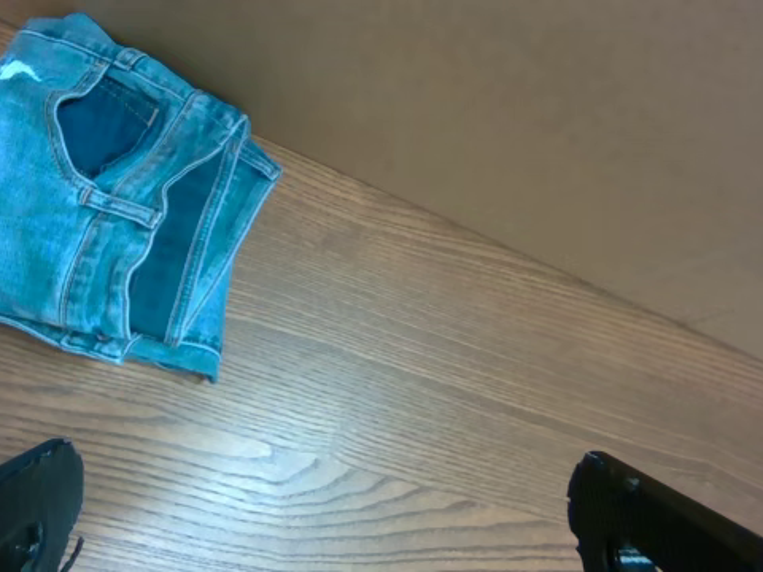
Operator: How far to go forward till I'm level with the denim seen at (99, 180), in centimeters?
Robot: Along where the gripper points, the separation between its tips and the denim seen at (99, 180) is 25 centimeters.
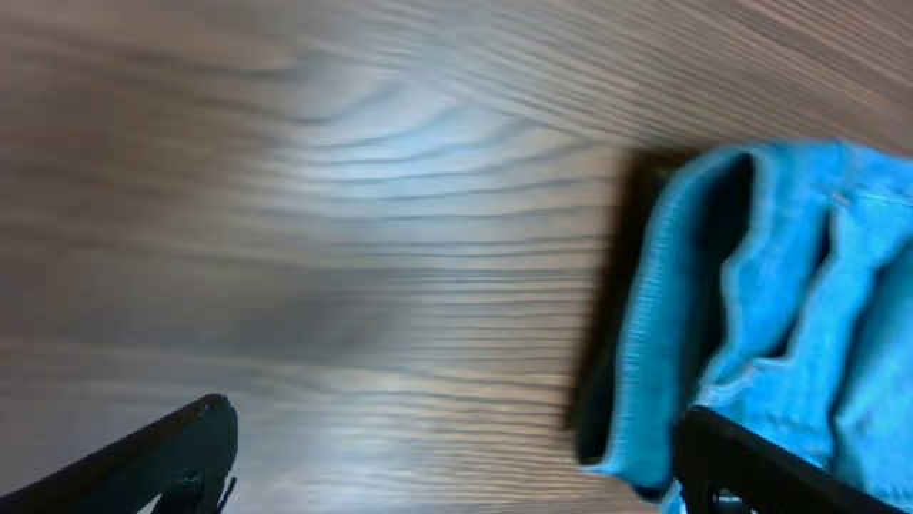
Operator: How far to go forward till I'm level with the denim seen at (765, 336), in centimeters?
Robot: Along where the gripper points, the separation between its tips and the denim seen at (765, 336) is 14 centimeters.
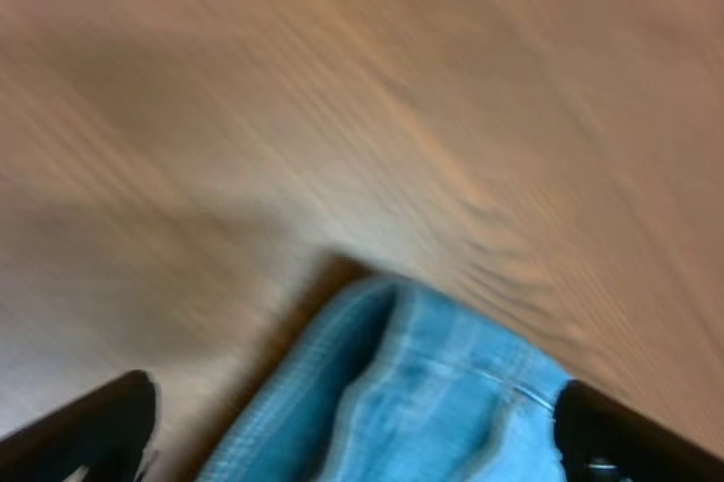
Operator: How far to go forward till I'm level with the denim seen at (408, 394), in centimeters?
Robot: Along where the gripper points, the separation between its tips and the denim seen at (408, 394) is 10 centimeters.
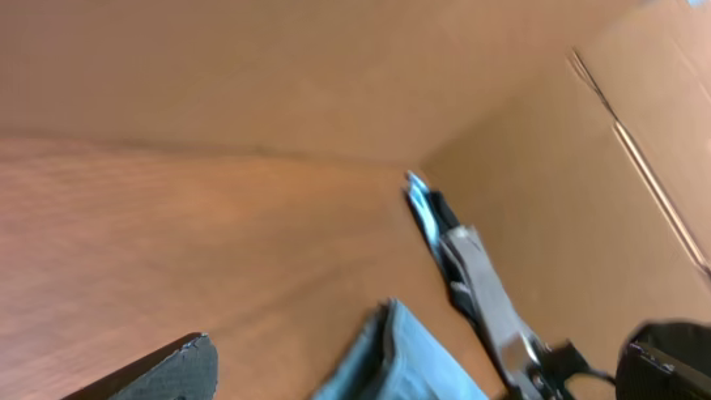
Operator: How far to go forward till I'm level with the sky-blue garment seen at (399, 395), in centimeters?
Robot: Along where the gripper points, the separation between its tips and the sky-blue garment seen at (399, 395) is 18 centimeters.
